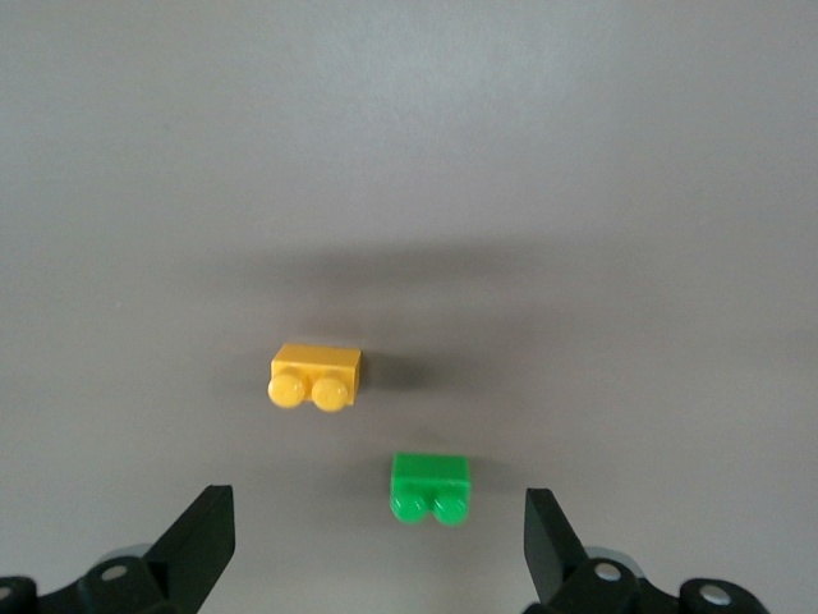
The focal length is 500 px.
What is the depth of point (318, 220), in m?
0.37
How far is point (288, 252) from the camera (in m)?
0.37
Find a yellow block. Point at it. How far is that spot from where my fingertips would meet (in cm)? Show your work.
Where the fingertips would meet: at (381, 500), depth: about 16.4 cm
Yellow block: at (320, 374), depth: about 36.0 cm
Ahead = object depth - fingertip depth = 36.0 - 16.4 = 19.6 cm
Right of the fingertips: about -5.7 cm
Down from the fingertips: about -1.8 cm
Distance = sqrt(ahead^2 + right^2 + down^2) = sqrt(19.6^2 + (-5.7)^2 + (-1.8)^2) = 20.5 cm
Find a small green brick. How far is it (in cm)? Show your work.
Pixel: (430, 482)
Edges: (391, 487), (470, 491)
Apparent size = sqrt((470 - 391)^2 + (491 - 487)^2) = 79 px
Real size: about 6.3 cm
Distance from the camera = focal length * real size / apparent size = 500 * 6.3 / 79 = 39.9 cm
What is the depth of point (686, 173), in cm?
35.3
